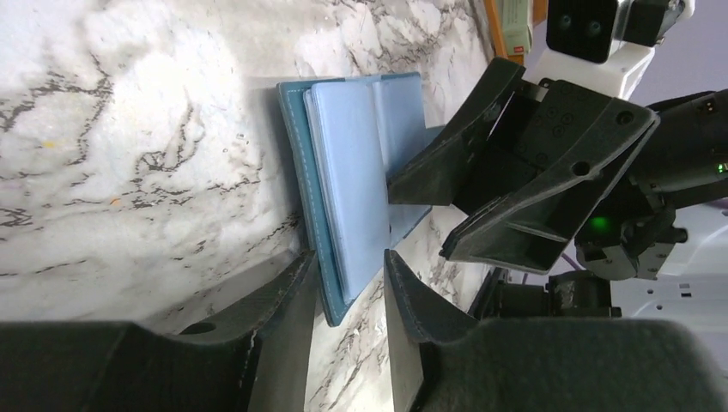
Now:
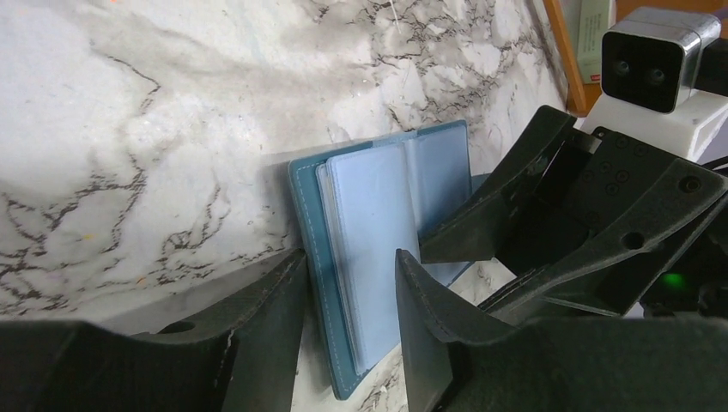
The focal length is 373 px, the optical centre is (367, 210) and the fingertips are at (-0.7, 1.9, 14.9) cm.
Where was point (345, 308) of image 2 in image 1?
[332, 236]
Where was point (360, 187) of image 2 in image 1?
[339, 118]
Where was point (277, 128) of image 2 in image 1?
[247, 52]
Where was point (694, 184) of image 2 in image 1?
[627, 119]
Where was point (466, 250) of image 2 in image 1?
[429, 192]
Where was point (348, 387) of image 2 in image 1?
[339, 314]
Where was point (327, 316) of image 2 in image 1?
[318, 243]
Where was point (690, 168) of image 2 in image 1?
[625, 105]
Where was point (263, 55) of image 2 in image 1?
out of view
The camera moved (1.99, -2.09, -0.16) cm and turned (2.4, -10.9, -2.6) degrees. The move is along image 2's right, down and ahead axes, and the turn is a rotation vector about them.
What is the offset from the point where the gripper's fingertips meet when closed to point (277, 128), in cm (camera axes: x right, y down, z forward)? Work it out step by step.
In image 1: (247, 52)
Lens distortion: small
With the camera's turn undone = (247, 52) rotated by (-2.4, 10.9, 2.6) degrees = (329, 72)
Parallax in y = 72 - 128 = -56 px
Pixels from centre = 72 - 210 = -138 px
Depth = (focal length × move down - pixels from centre × move ahead) / parallax = (373 × (-2.09) - (-138) × (-0.16)) / (-56) = (-779.57 - 22.08) / (-56) = -801.65 / (-56) = 14.3 cm
Right of the camera = (x - centre x) × depth / focal length = (277 - 367) × 14.3 / 373 = -3.5 cm
Down from the camera = (y - centre y) × depth / focal length = (128 - 210) × 14.3 / 373 = -3.1 cm
Offset = (right, down, depth) - fingertips = (-3.5, -3.1, 14.3) - (-0.7, 1.9, 14.9) = (-2.8, -5.0, -0.6) cm
Would closing now pinch that exact spot? no
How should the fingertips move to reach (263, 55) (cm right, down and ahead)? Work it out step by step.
In image 1: out of view, so can't triangulate
Depth ≈ 13.8 cm
Right of the camera = (x - centre x) × depth / focal length = (263 - 367) × 13.8 / 373 = -3.8 cm
Down from the camera = (y - centre y) × depth / focal length = (55 - 210) × 13.8 / 373 = -5.7 cm
Offset = (right, down, depth) - fingertips = (-3.8, -5.7, 13.8) - (-0.7, 1.9, 14.9) = (-3.1, -7.6, -1.1) cm
Would closing now pinch that exact spot? no
